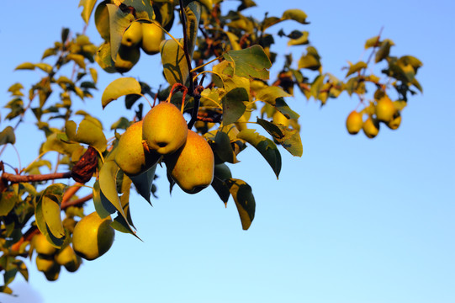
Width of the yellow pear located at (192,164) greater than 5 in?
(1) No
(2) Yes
1
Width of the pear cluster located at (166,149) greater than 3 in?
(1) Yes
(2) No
1
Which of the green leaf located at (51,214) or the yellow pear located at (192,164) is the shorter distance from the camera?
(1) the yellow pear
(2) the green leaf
1
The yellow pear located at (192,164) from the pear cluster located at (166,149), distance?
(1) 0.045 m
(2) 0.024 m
1
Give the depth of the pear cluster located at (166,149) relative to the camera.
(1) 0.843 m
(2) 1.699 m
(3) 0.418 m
1
